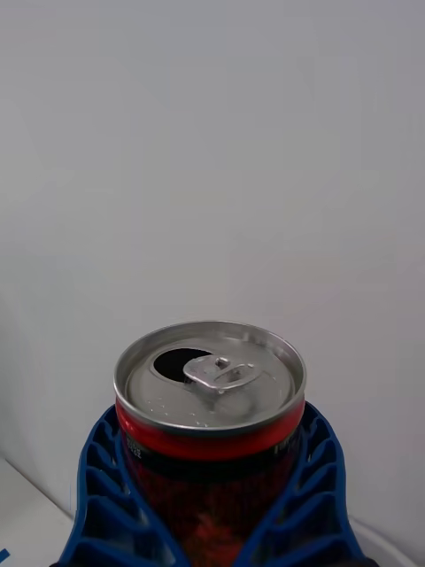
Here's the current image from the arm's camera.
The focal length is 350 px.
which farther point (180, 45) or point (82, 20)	point (82, 20)
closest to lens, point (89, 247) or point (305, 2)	point (305, 2)
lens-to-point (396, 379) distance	0.19 meters
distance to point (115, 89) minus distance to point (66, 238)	-0.08 meters
